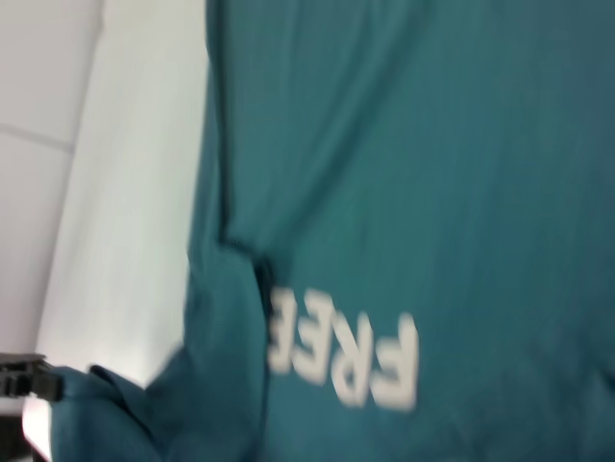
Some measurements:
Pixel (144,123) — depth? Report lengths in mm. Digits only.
718
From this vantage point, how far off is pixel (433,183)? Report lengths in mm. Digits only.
349
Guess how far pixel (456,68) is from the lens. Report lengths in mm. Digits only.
349
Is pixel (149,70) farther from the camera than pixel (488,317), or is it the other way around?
pixel (149,70)
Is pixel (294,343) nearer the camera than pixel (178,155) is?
yes
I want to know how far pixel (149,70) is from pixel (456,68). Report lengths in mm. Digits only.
495
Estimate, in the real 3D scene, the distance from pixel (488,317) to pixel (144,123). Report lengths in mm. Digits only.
540
